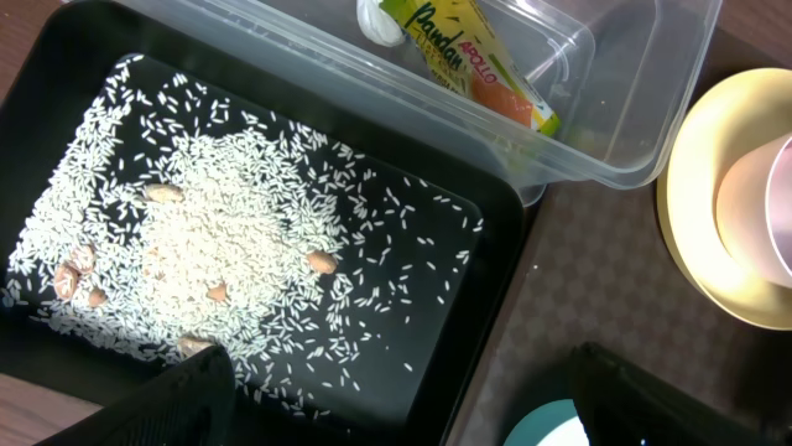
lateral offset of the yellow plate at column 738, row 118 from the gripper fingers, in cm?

right by 25.2 centimeters

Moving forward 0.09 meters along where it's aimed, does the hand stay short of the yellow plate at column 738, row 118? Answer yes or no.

yes

